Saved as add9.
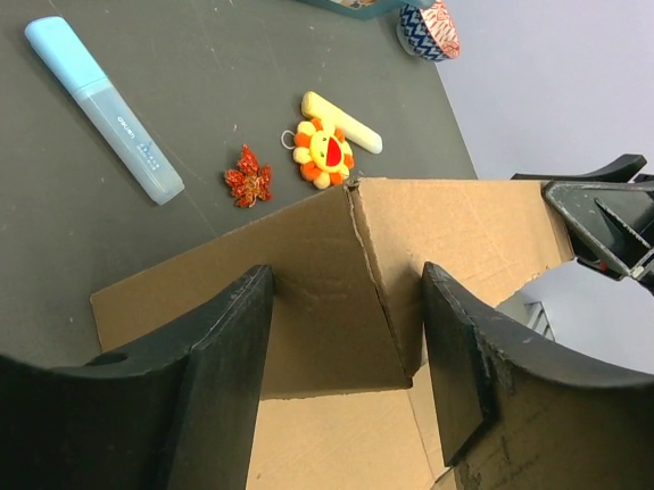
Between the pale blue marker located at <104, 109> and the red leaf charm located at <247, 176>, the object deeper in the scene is the red leaf charm.
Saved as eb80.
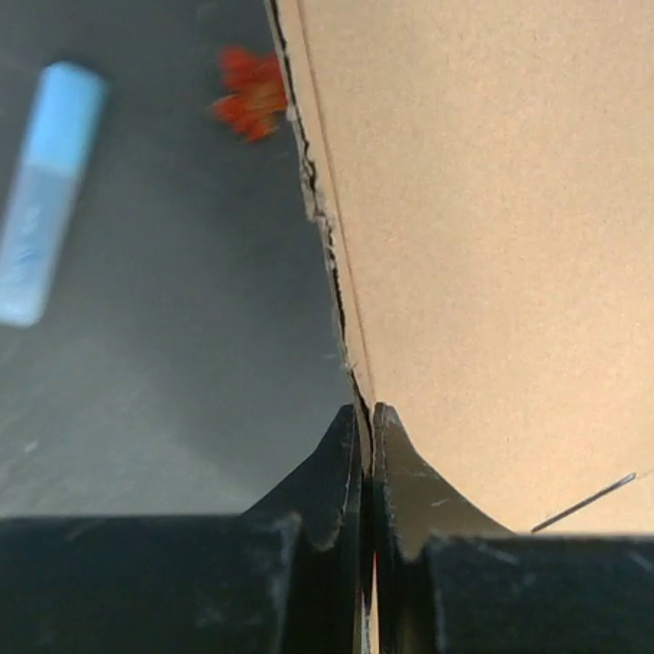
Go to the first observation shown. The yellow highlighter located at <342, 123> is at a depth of 17.2 inches.
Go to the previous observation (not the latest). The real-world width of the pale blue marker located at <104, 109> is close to 0.9 inches.
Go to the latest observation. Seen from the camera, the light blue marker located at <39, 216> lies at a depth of 10.2 inches.
